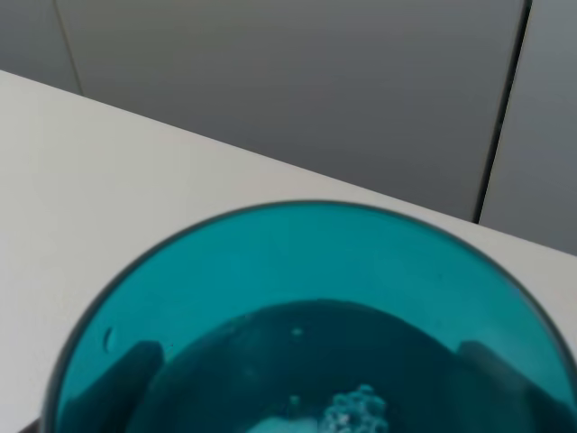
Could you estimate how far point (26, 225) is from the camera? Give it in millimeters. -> 263 mm
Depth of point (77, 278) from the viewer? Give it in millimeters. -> 240 mm
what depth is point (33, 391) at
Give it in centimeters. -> 20.2 cm
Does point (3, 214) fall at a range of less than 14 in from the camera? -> yes
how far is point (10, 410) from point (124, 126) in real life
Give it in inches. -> 6.7 in
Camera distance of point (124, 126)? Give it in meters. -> 0.318 m
